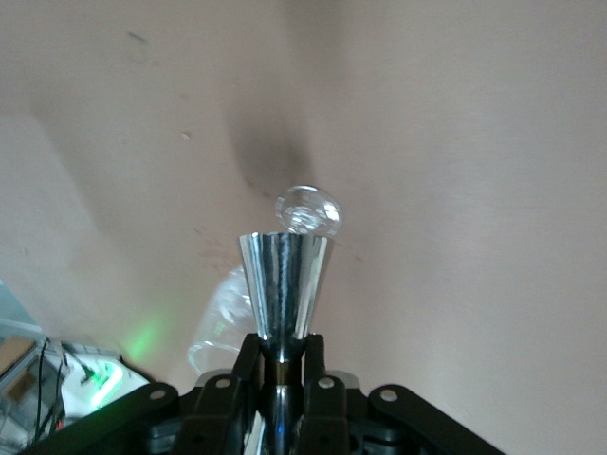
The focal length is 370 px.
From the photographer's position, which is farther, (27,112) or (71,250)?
(71,250)

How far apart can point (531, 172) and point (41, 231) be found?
647 millimetres

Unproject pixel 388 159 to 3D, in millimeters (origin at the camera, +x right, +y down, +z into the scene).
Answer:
(75, -66, 335)

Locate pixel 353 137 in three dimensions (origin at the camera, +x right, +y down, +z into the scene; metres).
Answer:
(0.042, -0.085, 0.332)

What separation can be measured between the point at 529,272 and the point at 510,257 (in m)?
0.027

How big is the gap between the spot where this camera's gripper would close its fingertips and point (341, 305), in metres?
0.315

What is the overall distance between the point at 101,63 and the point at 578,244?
1.581 ft

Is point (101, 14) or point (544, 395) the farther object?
point (544, 395)

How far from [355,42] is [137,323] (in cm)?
58.6

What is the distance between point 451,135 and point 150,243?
401mm

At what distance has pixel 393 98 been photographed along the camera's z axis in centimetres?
30.2

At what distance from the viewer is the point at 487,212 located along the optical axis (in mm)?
339

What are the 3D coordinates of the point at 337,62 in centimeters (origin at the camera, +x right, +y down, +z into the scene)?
(2.5, -13.7, 29.7)

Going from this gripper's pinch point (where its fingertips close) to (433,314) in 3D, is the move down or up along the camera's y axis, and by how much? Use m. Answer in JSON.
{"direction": "down", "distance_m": 0.036}

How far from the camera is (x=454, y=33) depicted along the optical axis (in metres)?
0.263

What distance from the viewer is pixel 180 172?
1.353 ft

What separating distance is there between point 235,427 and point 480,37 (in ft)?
0.946

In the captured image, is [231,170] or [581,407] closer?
[231,170]

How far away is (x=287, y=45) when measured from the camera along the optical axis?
11.78 inches

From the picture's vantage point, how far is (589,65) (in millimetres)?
253

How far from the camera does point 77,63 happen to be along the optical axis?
36.3cm

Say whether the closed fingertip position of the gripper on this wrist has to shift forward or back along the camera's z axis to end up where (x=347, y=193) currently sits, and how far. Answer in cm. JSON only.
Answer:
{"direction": "forward", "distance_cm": 20.5}

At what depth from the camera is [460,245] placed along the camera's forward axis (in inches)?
14.51

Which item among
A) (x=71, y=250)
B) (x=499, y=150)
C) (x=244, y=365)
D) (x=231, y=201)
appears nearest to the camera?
(x=244, y=365)

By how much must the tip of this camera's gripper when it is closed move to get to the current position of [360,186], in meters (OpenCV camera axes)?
(0.063, -0.106, 0.195)

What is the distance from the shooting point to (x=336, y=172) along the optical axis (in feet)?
1.175

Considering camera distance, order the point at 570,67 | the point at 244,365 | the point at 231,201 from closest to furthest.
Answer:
the point at 244,365, the point at 570,67, the point at 231,201
